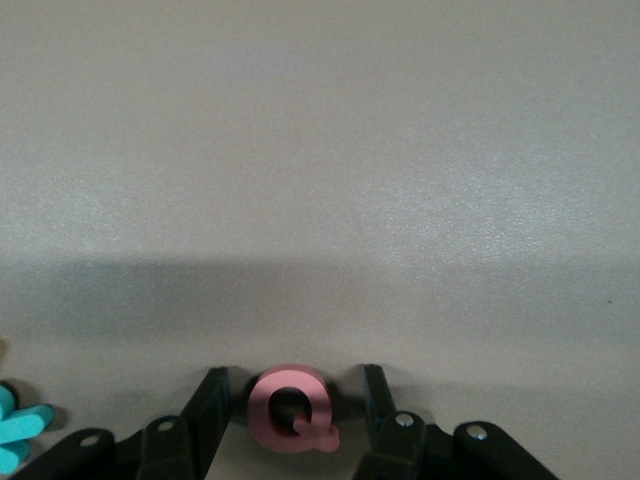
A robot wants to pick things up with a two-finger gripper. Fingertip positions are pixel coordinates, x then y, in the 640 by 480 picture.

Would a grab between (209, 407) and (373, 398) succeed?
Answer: Yes

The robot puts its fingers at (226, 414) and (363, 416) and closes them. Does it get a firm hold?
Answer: Yes

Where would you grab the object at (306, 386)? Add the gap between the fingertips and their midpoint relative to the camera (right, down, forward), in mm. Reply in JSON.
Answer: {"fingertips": [[222, 393], [371, 421]], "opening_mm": 60, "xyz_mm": [-10, 65, 152]}

